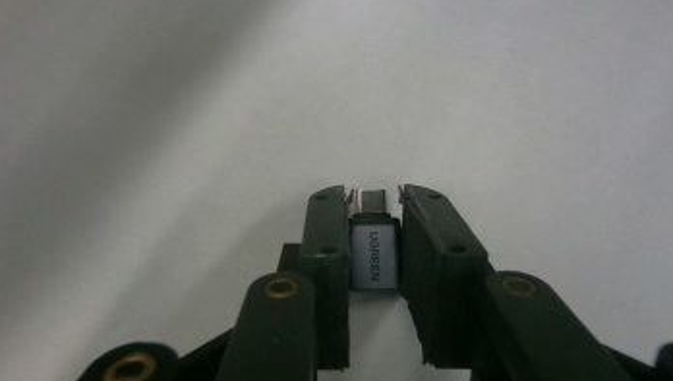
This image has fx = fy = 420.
What distance separates the white tabletop at (171, 105) from the camera (centimetres)? 12.5 cm
Which is nearer to us in this shot, point (385, 76) or the small grey adapter at (374, 254)? the small grey adapter at (374, 254)
does point (554, 0) sit further than 30 cm away from the lens
Yes or no? no
So how far away from us is point (614, 265) in this picture (centimetres)? 11.3 cm
What is the distance between the camera and point (115, 320) (centimetres)? 10.7 cm
